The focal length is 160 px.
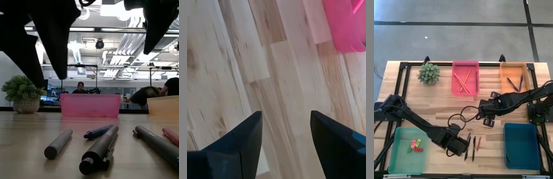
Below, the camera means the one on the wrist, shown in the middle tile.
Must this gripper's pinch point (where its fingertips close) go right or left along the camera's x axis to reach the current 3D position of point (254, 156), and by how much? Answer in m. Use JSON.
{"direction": "left", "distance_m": 0.019}

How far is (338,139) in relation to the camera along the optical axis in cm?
7.1

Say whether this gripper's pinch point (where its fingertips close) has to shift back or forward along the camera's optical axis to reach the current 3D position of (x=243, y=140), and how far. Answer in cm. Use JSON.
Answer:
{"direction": "back", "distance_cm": 4.4}

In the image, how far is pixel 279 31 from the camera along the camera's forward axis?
25.8 centimetres

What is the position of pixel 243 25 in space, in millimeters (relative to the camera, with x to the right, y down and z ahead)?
(-52, -99, 246)

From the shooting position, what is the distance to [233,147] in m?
0.06

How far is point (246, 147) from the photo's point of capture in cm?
6.3

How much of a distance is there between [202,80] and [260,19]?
0.424 ft

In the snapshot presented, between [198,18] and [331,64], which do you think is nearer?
[198,18]

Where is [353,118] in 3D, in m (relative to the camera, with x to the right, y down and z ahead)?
(0.136, 0.050, 0.286)

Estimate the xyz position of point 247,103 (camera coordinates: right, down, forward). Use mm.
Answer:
(-45, 22, 249)

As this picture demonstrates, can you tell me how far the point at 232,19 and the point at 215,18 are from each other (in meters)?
0.03

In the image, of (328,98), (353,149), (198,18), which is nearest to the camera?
(353,149)

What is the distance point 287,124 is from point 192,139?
145mm

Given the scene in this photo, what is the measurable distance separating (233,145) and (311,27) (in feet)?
0.83

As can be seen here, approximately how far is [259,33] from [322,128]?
0.20 m

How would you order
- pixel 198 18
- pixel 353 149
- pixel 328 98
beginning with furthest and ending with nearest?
pixel 328 98 > pixel 198 18 > pixel 353 149

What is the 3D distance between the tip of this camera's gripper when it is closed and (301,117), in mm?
163

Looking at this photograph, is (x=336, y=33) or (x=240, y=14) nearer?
(x=240, y=14)

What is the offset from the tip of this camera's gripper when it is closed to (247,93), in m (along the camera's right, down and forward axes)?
(-0.053, -0.013, 0.140)

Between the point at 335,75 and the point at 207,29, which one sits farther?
the point at 335,75

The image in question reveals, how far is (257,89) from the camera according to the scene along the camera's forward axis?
25.2cm

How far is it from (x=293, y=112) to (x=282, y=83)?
4.9cm

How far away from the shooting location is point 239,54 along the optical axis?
246mm

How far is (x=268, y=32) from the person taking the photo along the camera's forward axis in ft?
0.83

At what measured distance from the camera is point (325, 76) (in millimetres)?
274

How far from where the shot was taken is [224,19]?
241mm
